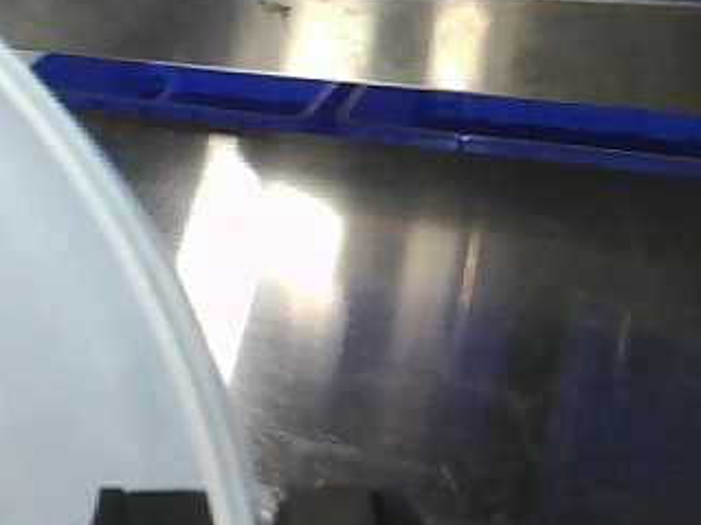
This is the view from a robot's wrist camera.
Guess how far point (60, 183) is from the lens. 4.8 in.
Along the viewing direction, how far away is point (280, 365)? 19.7 in.
Where along the depth axis is point (442, 34), counting from the camera? 22.8 in.
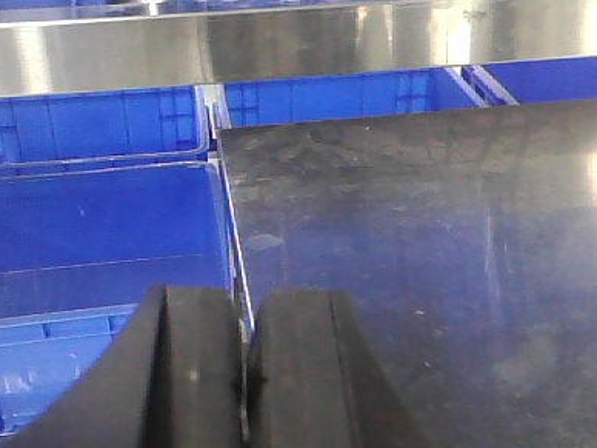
Guess how far point (548, 240) is from the lens. 19.3 in.
Along the viewing direction, how far away is point (463, 202)? 20.5 in.
Where along the depth axis is point (585, 36), counting from the camera? 23.8 in.
